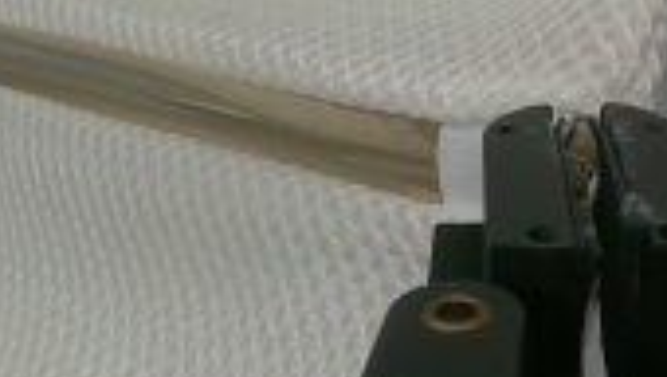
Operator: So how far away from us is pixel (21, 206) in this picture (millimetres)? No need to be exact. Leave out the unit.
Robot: 203
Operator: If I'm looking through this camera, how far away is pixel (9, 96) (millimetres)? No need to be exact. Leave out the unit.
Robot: 219
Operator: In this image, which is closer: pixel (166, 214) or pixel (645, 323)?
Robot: pixel (645, 323)
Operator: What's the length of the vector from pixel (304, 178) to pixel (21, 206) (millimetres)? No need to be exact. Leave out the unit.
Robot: 76
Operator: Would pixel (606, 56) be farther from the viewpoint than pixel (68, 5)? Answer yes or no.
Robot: No.
